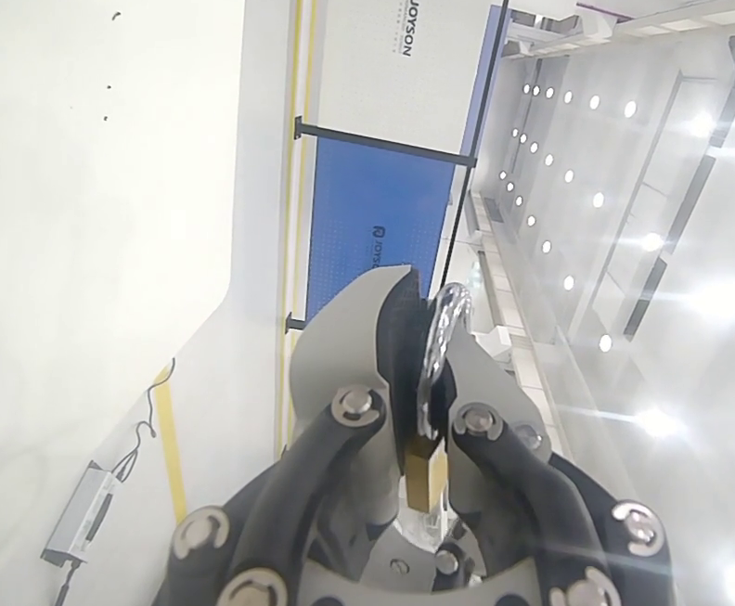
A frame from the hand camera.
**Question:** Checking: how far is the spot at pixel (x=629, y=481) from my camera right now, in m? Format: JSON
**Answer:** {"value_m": 5.21}

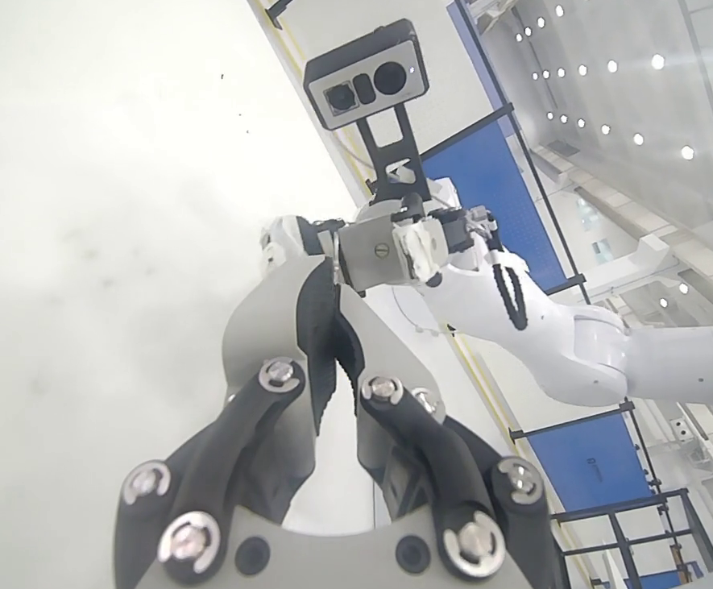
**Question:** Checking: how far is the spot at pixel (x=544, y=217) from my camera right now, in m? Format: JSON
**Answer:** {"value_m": 2.93}

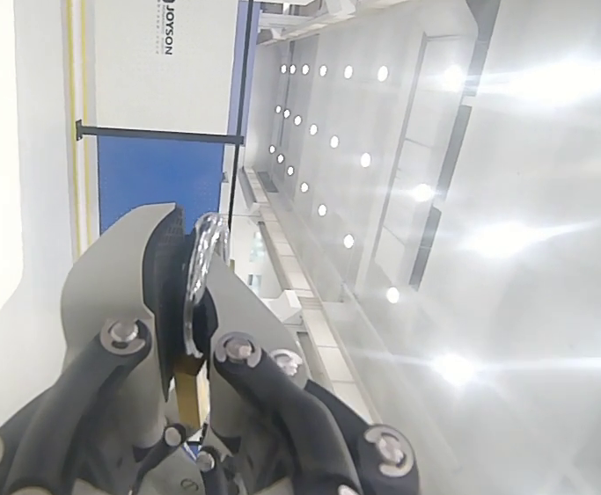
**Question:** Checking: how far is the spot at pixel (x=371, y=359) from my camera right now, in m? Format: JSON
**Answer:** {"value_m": 7.01}

